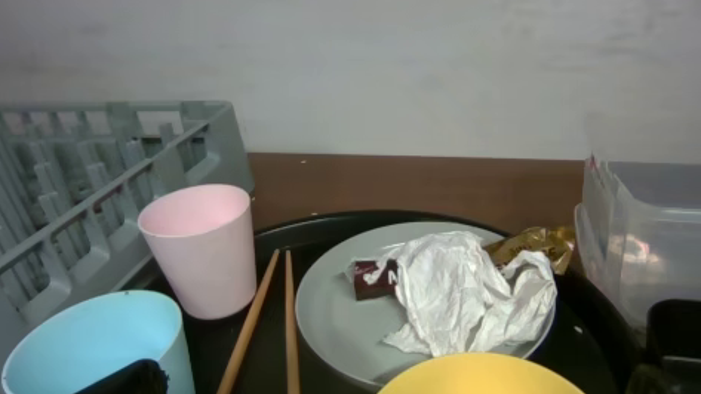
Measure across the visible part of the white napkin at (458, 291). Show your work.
Actual size ~ 10.4 cm
Opposite edges: (399, 299), (553, 281)
Apparent size = sqrt((553 - 399)**2 + (299 - 281)**2) = 155 px
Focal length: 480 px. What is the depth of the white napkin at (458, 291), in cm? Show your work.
Depth = focal length * actual size / apparent size = 480 * 10.4 / 155 = 32.2 cm
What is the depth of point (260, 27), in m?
0.591
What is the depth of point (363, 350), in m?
0.331
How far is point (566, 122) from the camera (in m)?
0.581
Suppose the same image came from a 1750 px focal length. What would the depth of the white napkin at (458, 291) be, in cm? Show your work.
Depth = focal length * actual size / apparent size = 1750 * 10.4 / 155 = 117.4 cm
